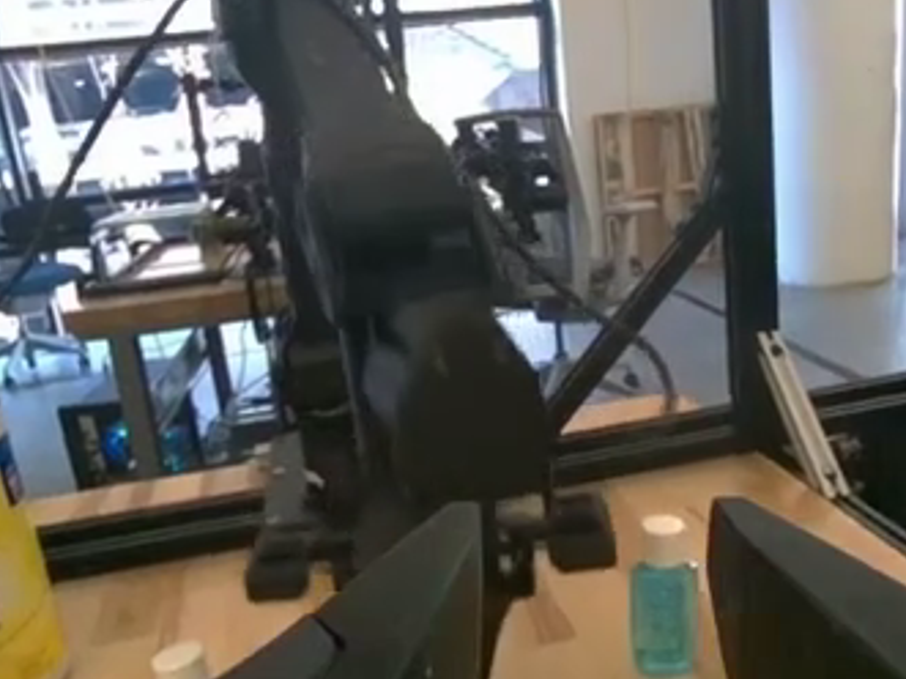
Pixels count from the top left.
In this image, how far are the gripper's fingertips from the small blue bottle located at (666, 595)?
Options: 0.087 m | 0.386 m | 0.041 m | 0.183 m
0.386 m

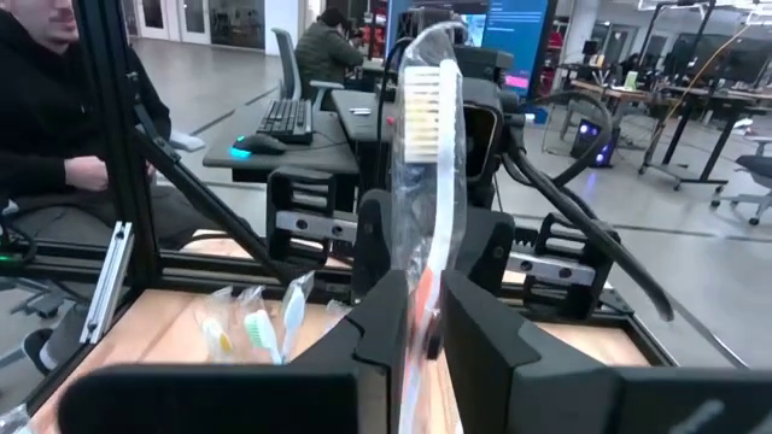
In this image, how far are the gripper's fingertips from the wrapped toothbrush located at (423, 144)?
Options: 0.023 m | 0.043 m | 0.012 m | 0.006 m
0.043 m

